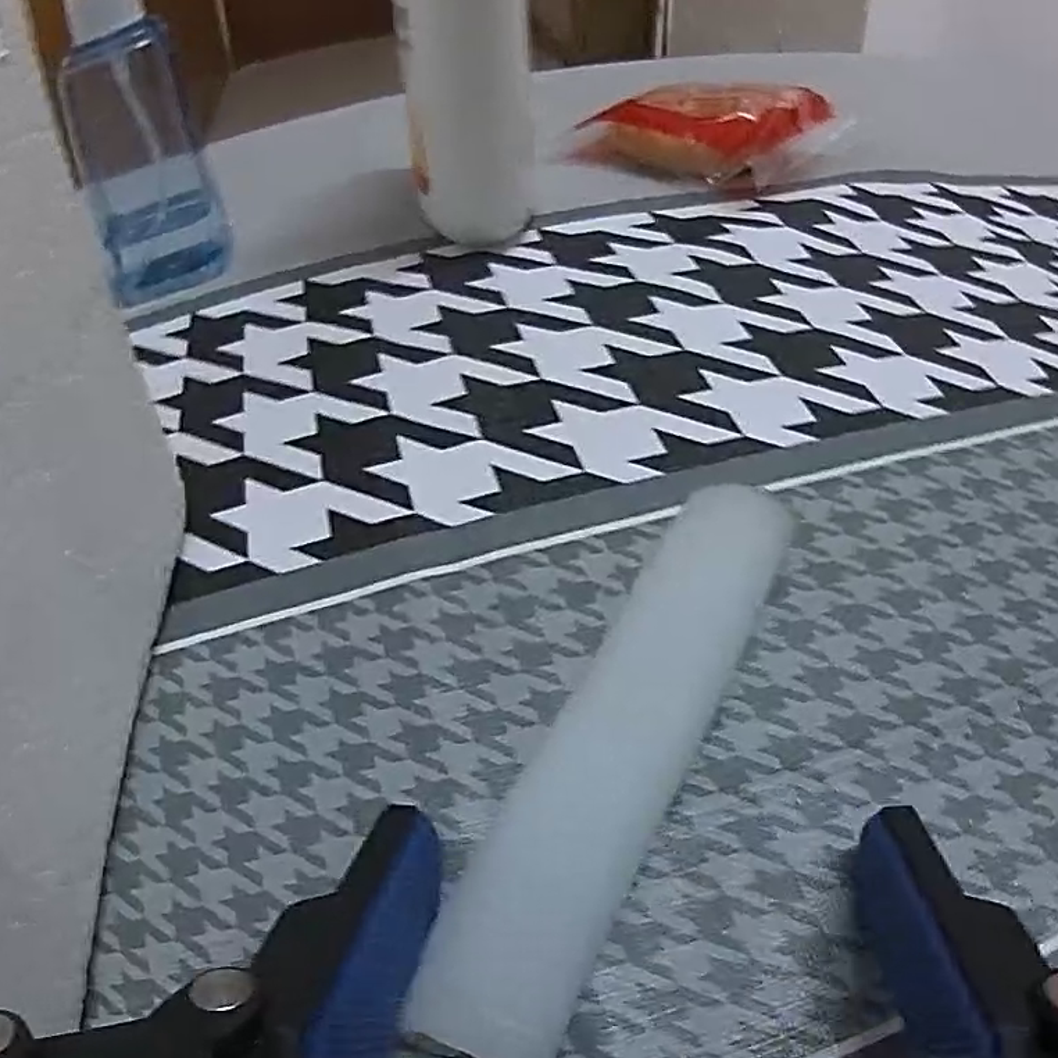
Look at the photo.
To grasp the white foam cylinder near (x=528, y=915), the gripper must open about 0.8 in.
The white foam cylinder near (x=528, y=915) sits 4.4 in from the camera.
